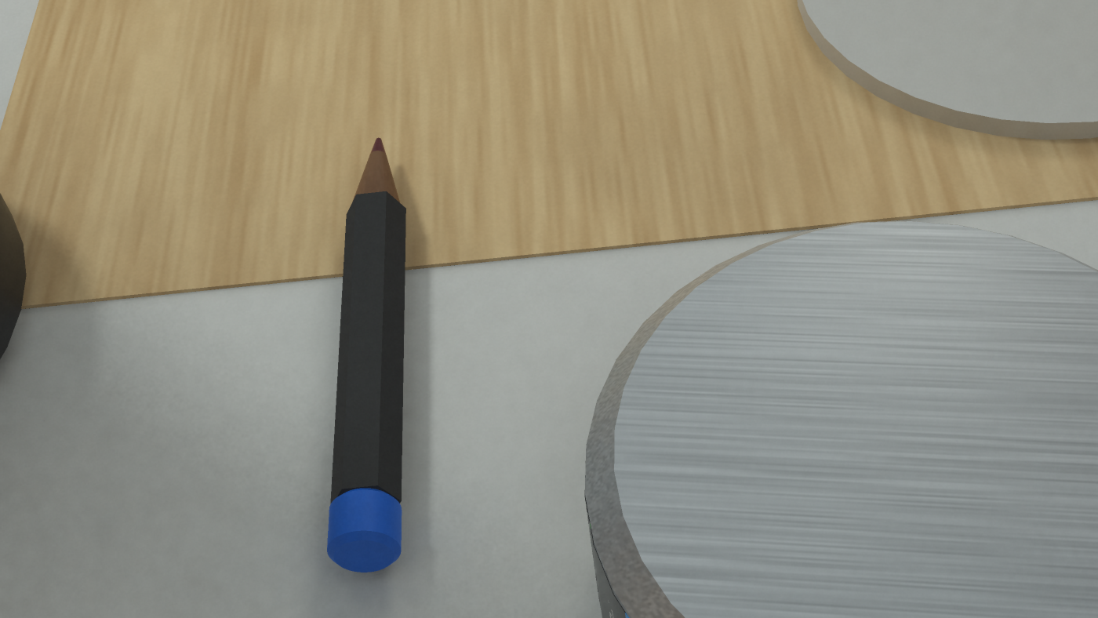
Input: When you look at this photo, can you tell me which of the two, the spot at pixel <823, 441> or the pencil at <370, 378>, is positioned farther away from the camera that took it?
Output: the pencil at <370, 378>
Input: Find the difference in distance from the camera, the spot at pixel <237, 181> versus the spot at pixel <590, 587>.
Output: 64 millimetres
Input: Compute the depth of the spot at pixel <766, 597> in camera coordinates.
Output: 169 millimetres
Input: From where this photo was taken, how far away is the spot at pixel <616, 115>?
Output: 277 millimetres
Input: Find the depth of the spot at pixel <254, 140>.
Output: 282 millimetres
